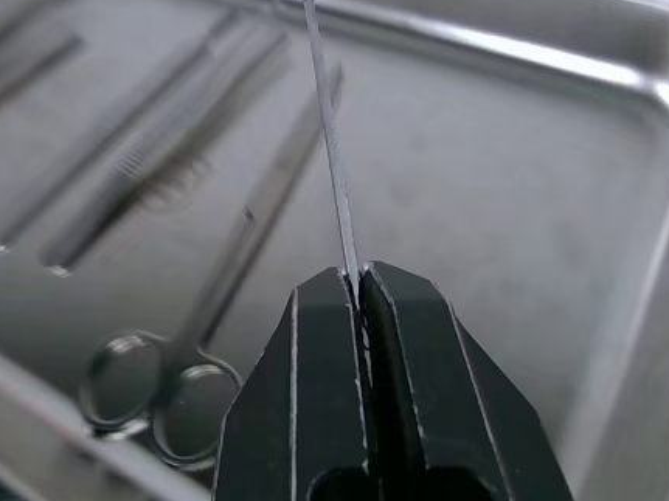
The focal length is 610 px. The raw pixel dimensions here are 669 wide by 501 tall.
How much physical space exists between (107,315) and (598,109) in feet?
0.481

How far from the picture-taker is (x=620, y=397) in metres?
0.122

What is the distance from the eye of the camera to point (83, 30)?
223mm

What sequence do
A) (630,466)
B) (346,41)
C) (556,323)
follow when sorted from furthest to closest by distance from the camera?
(346,41), (556,323), (630,466)

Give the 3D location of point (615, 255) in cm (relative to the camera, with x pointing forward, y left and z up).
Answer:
(14.9, -6.7, -0.1)

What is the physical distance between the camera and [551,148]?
0.171 m

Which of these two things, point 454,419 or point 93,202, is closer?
point 454,419

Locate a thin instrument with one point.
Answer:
(328,131)

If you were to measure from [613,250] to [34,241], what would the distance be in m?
0.153

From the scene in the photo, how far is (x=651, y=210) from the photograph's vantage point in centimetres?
15.5

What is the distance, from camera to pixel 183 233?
165mm

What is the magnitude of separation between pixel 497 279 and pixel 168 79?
12.7 cm

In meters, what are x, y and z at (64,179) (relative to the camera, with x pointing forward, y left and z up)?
(0.180, 0.083, 0.022)

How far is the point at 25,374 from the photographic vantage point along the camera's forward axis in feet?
0.460

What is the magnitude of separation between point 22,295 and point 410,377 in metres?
0.127

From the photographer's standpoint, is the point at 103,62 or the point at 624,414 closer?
the point at 624,414

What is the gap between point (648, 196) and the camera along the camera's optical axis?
0.158 metres

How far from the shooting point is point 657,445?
0.364 feet
